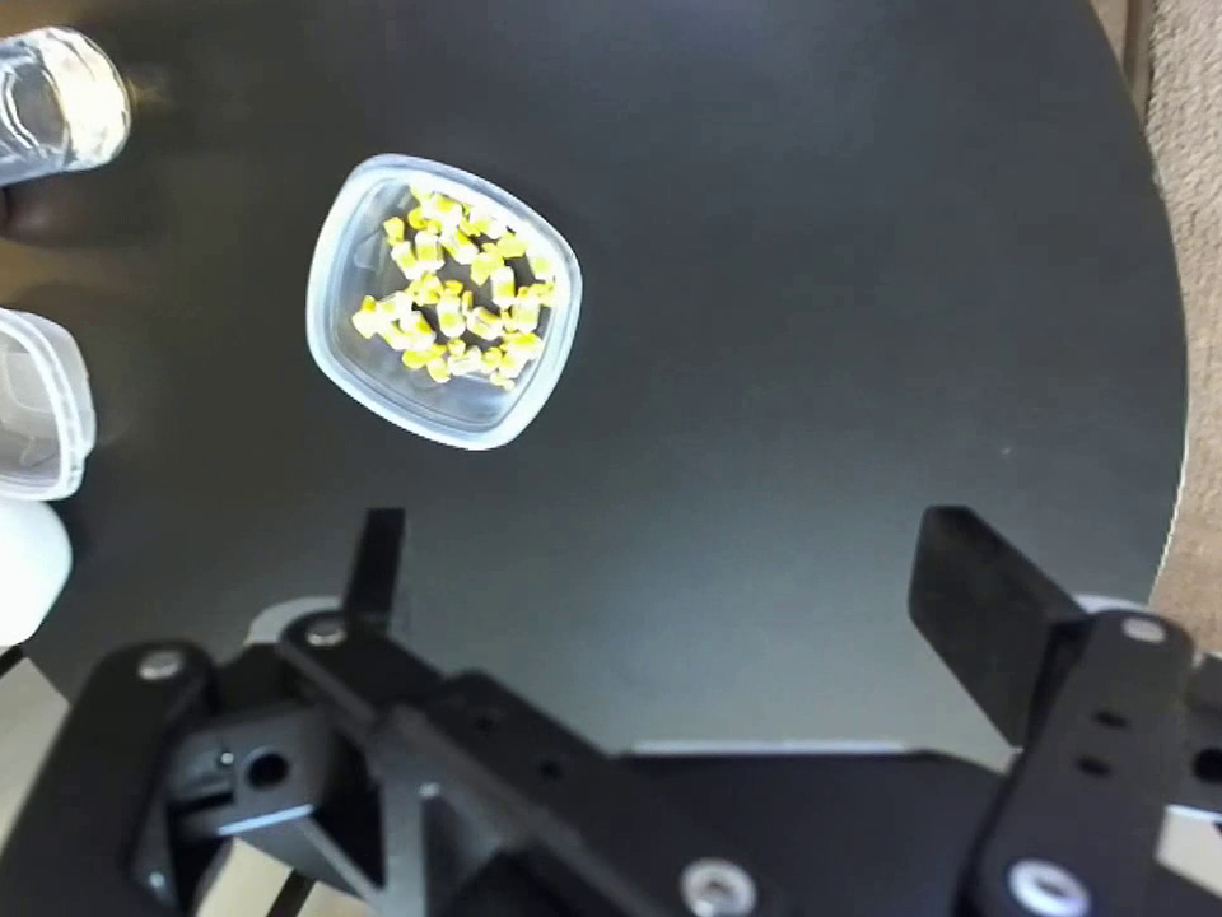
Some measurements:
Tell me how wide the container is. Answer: roughly 0.183 meters
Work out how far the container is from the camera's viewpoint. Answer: roughly 0.684 meters
